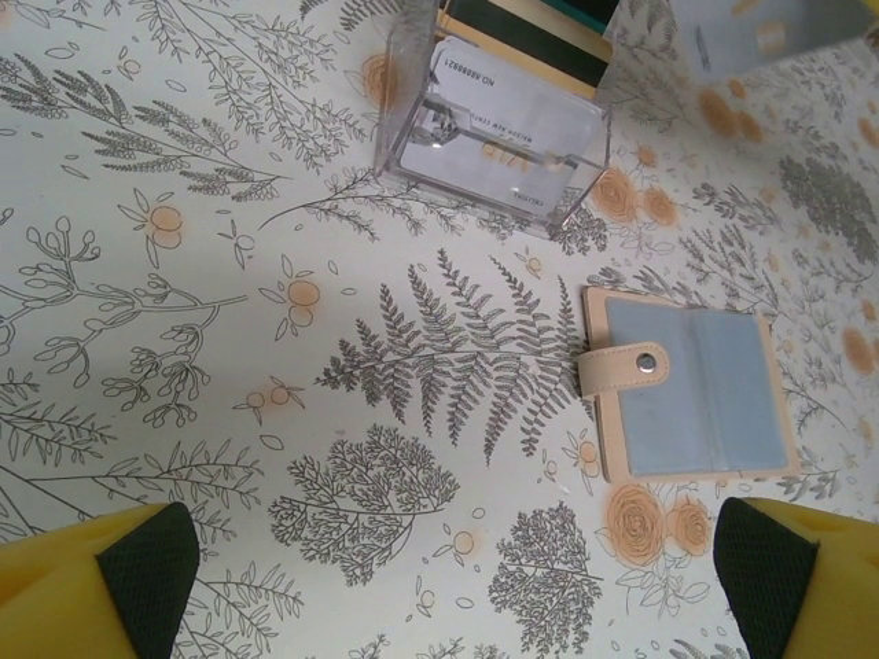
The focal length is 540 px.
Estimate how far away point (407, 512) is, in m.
0.212
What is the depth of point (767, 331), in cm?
35.6
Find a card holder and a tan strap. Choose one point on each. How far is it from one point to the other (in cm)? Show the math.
Card holder: at (681, 380), depth ~ 29.4 cm
Tan strap: at (609, 370), depth ~ 25.8 cm
Offset in the image plane ~ 5.2 cm
Depth offset = 29.4 - 25.8 = 3.6 cm
Total distance = sqrt(offset in the image plane**2 + depth offset**2) = sqrt(5.2**2 + 3.6**2) = 6.3 cm
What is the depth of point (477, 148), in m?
0.254
